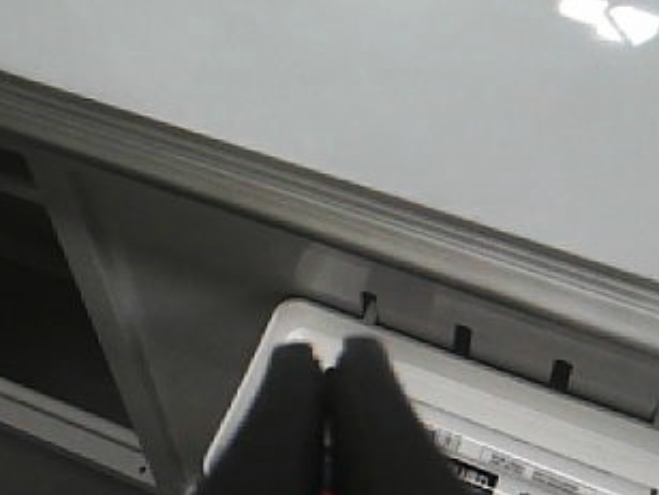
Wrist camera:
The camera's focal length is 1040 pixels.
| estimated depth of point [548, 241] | 290 millimeters. |
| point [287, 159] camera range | 310 millimeters. |
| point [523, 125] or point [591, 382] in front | Point [523, 125]. |
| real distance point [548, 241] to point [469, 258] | 22 millimeters. |
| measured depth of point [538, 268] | 291 millimeters. |
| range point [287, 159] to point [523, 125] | 71 millimeters. |
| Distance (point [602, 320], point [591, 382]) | 130 millimeters. |
